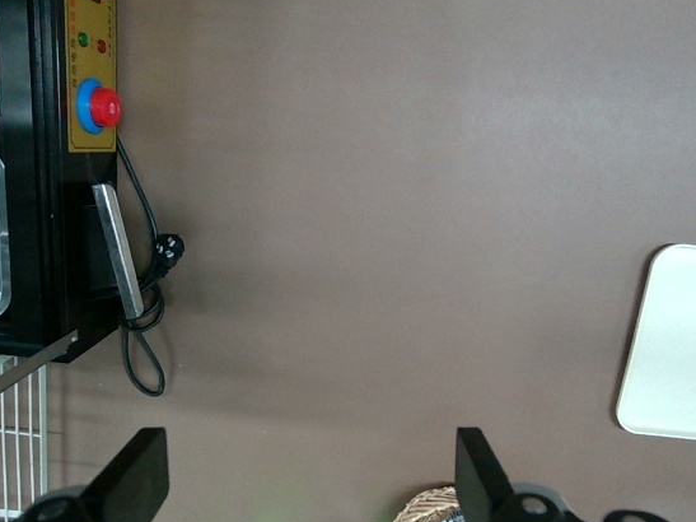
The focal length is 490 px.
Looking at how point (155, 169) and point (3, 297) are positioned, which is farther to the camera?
point (155, 169)

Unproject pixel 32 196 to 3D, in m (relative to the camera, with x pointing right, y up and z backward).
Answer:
(-0.285, 0.058, -0.452)

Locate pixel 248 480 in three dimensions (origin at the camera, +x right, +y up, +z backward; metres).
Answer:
(-0.137, -0.304, -0.687)

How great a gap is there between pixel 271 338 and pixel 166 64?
1.148 ft

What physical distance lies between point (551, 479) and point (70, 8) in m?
0.790

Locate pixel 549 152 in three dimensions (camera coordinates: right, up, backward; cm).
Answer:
(23.4, 12.7, -56.4)

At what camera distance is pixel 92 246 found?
1.719ft

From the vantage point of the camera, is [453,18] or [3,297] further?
[453,18]

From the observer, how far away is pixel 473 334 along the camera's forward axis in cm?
61.9

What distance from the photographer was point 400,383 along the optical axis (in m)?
0.641

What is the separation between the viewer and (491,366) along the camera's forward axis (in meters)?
0.627

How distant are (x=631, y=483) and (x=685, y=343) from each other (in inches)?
8.11

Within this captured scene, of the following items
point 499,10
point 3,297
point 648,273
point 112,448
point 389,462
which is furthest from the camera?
point 112,448

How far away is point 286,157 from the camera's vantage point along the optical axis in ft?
1.918

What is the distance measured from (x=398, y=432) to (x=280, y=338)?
0.202 metres

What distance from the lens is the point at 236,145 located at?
1.919 feet

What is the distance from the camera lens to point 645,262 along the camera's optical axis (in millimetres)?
586

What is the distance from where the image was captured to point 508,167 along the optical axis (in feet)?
1.873

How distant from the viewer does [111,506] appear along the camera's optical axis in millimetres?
106

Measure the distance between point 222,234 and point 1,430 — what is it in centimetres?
41.7

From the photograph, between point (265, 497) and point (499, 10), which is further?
point (265, 497)

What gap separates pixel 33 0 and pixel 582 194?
0.582 metres

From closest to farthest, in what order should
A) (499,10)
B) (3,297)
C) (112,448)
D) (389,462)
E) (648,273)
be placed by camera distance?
(3,297) < (499,10) < (648,273) < (389,462) < (112,448)
